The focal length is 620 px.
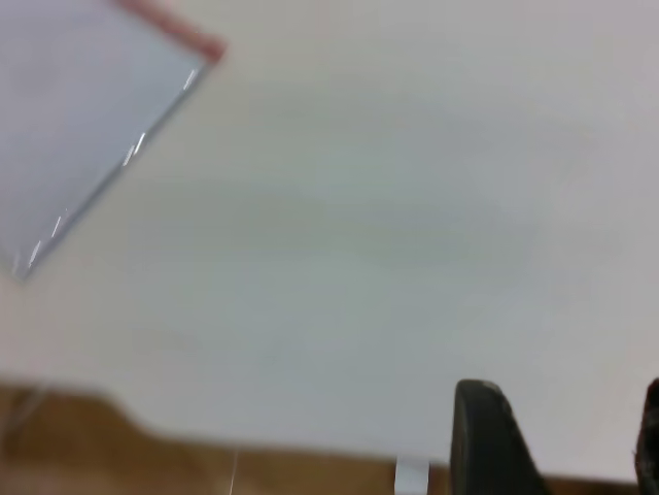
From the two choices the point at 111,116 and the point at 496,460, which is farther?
the point at 111,116

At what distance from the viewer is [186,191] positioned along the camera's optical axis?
0.495 meters

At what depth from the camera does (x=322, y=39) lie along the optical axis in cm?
53.7

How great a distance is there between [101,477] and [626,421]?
1.050 meters

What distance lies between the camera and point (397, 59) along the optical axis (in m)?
0.532

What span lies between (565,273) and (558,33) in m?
0.215

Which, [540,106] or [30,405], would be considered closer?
[540,106]

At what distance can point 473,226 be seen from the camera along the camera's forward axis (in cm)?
48.7

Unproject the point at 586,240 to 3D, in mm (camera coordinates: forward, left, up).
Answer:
(483, -201, 9)

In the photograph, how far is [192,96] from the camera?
0.520 meters

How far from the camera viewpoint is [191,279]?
1.551 feet

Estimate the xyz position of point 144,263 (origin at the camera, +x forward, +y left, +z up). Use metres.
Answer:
(0.477, 0.136, -0.008)

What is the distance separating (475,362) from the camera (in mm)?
454

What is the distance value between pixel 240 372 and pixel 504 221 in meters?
0.232

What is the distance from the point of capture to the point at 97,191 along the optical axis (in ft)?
1.621

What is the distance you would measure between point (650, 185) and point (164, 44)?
0.412 m

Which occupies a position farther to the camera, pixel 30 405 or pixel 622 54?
pixel 30 405
